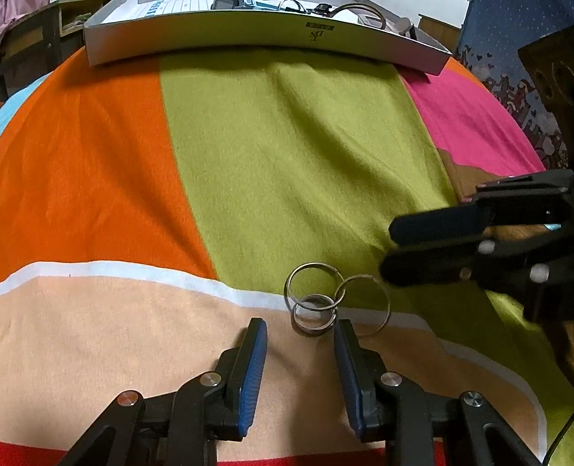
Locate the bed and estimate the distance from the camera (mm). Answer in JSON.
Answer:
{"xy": [282, 159], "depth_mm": 160}

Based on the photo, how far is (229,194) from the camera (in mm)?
141

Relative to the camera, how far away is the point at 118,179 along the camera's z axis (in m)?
0.130

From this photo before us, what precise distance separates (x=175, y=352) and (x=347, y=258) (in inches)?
3.72

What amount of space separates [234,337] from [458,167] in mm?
231

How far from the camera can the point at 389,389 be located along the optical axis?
0.217ft

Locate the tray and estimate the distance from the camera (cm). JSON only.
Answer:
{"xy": [259, 40], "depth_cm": 18.0}

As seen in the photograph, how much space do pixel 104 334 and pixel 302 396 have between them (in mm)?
84

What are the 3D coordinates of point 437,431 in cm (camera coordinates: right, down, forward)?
(4.2, 5.5, 5.4)

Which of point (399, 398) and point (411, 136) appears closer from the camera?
point (399, 398)

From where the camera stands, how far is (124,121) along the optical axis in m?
0.144

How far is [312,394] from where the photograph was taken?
10.0cm

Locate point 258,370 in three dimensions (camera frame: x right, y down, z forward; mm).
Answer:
(-11, 49, 91)

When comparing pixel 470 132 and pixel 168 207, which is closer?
pixel 168 207

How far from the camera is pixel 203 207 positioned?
0.134m

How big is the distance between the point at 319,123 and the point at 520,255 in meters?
0.144

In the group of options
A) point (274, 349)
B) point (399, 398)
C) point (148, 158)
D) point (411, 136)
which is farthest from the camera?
point (411, 136)

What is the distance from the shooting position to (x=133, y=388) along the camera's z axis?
3.05 inches

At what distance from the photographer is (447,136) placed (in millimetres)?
229
